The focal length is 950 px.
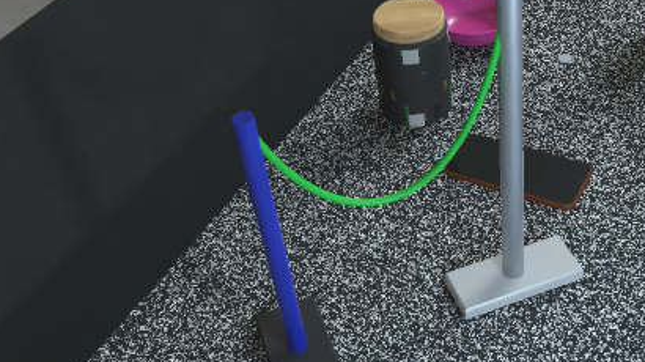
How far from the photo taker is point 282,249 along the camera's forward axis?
2.674 ft

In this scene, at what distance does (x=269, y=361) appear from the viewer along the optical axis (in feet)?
2.959

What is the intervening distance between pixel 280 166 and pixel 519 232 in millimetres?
258

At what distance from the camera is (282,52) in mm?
1470

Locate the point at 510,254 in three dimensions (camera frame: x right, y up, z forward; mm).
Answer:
(180, -70, 906)

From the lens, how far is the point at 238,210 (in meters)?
1.081

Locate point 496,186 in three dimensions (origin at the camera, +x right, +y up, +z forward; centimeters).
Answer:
(19.1, -0.6, 103.9)

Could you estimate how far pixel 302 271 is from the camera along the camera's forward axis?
99.8 centimetres

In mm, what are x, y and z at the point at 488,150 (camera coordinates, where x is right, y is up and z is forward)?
(190, 35, 1083)

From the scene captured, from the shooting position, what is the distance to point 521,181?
2.778ft

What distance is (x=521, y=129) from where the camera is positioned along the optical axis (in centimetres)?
80.7

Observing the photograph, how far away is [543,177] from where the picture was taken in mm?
1037

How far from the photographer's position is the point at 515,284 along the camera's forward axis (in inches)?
36.36
